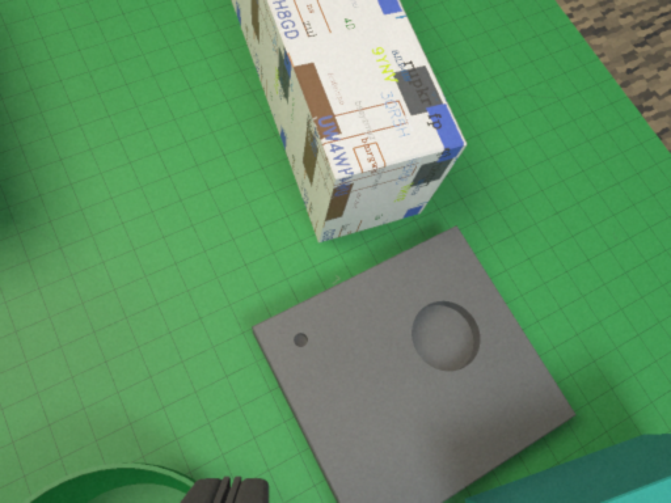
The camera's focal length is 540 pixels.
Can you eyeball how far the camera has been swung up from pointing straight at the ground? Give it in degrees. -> 21°
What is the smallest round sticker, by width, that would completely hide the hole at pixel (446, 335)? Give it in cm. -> 2.8 cm
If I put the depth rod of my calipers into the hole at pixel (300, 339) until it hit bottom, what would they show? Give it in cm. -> 0.4 cm
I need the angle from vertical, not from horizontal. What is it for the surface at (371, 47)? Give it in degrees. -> 90°
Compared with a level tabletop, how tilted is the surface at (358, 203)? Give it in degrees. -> 90°
